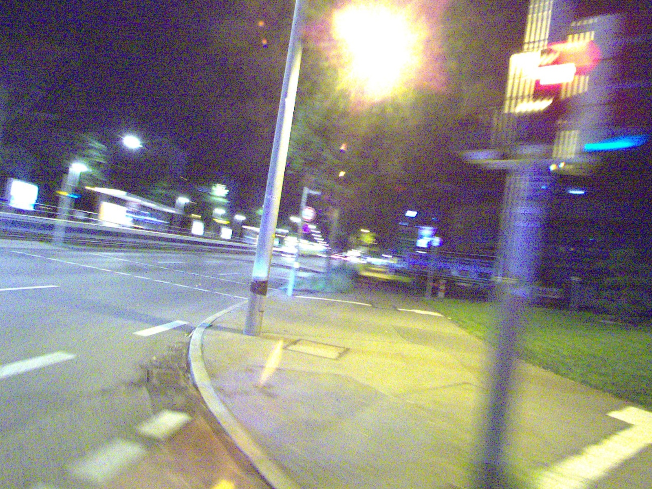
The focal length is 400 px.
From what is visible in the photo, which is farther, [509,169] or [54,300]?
[54,300]

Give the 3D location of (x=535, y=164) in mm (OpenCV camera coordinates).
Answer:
(1338, -493, 2666)

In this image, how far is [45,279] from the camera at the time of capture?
934cm

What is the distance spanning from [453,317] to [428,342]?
17.4 feet

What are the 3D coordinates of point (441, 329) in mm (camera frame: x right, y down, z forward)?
(2904, 2081, 10321)

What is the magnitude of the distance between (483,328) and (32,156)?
142 ft

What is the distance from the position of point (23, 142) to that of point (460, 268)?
43.4 metres

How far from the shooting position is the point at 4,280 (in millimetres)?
8375

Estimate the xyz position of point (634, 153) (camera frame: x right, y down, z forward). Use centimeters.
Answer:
(198, -57, 272)

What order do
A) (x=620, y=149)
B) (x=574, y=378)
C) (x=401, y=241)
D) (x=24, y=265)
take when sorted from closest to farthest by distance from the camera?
1. (x=620, y=149)
2. (x=574, y=378)
3. (x=24, y=265)
4. (x=401, y=241)

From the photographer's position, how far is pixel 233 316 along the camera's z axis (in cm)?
848

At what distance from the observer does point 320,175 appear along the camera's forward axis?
20.4m

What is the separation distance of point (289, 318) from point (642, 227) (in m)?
61.1

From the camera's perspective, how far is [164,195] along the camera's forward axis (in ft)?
197

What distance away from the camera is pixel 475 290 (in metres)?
31.1

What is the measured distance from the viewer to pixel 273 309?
1011 centimetres

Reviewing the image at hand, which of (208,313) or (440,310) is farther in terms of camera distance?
(440,310)

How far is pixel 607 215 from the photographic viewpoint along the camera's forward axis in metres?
46.7

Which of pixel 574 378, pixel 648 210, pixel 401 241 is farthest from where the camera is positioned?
pixel 401 241

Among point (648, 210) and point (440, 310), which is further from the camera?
point (648, 210)

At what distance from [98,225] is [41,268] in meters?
22.7

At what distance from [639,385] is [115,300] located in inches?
386

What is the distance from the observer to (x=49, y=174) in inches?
1665
